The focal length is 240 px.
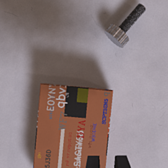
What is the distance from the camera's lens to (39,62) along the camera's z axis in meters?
0.204

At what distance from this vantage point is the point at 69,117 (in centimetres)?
17.7

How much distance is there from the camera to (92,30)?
0.668 ft

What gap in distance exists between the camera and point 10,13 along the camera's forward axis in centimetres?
20.5

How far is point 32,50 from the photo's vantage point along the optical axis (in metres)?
0.204

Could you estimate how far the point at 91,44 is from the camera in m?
0.204
